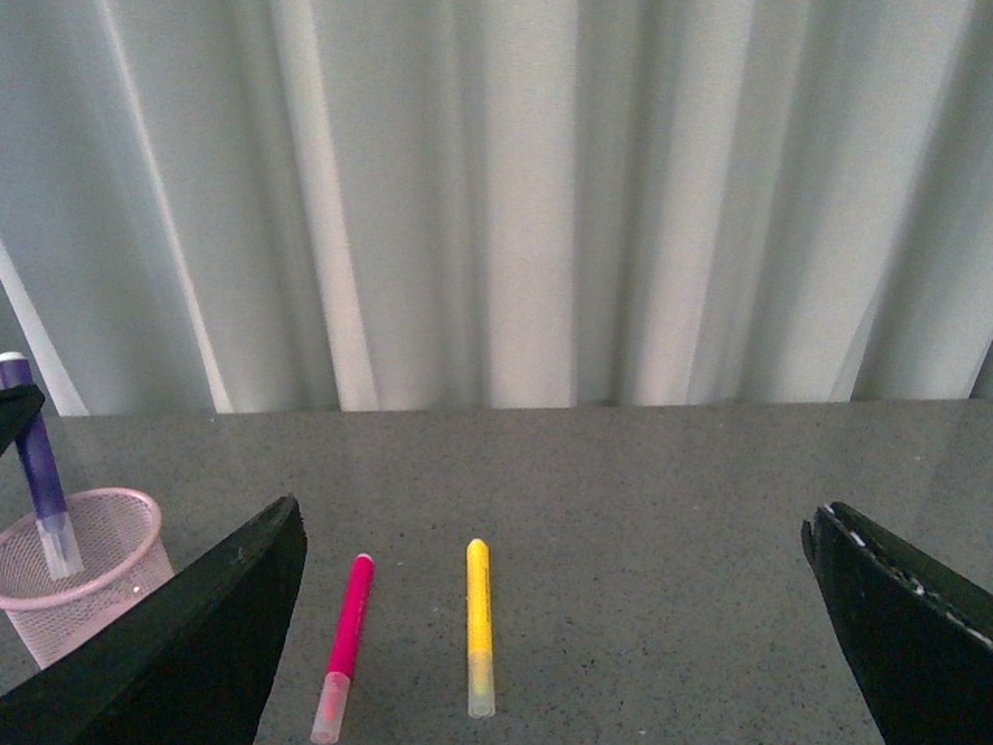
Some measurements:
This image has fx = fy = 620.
Zoomed in at the top of this image and scrolling down, which of the purple pen at pixel column 56, row 531 or the pink pen at pixel column 339, row 675 comes into view first?
Answer:
The purple pen
If the purple pen at pixel column 56, row 531 slid into the pink pen at pixel column 339, row 675, which way would the pink pen at pixel column 339, row 675 get knocked from the camera's view, right or left?
Answer:
Right
Project the centers of the purple pen at pixel column 56, row 531 and the pink pen at pixel column 339, row 675 onto the image's horizontal axis. Which end of the resulting interval, right or left, comes from the purple pen at pixel column 56, row 531?
Answer:
Left
